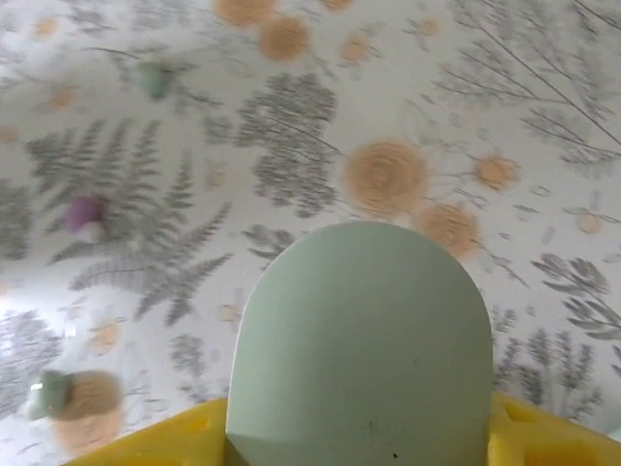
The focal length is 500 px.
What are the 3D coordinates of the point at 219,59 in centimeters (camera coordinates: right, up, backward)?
(-5.3, 10.2, -29.8)

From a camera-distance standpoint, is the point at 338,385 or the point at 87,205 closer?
the point at 338,385

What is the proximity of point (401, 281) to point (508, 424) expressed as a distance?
0.03 m

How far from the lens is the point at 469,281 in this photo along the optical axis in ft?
0.25

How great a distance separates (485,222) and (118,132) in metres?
0.22

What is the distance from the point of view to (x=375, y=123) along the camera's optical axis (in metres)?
0.26

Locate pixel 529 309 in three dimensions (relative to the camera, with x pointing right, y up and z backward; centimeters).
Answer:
(9.9, -3.4, -21.9)

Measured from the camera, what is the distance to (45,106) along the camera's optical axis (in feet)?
1.06

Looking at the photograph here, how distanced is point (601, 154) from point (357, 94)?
0.410ft

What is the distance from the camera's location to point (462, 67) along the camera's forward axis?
25.6 cm

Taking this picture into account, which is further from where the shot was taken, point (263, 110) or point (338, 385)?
point (263, 110)

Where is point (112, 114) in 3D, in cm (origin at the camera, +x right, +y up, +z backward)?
(-11.9, 7.1, -30.9)

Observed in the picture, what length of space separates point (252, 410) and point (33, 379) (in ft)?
0.83

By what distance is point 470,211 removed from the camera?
0.776ft

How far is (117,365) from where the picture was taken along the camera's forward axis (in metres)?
0.27

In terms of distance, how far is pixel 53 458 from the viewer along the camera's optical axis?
0.26 meters

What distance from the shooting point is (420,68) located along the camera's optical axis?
0.26 meters

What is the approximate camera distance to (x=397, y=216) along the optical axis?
0.806ft

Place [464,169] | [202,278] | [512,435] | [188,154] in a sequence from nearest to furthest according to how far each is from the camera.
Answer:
[512,435] → [464,169] → [202,278] → [188,154]

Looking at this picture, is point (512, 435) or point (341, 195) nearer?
point (512, 435)

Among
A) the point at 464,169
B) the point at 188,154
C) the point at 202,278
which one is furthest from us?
the point at 188,154

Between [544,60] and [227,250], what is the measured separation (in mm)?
190

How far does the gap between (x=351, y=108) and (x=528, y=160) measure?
0.10m
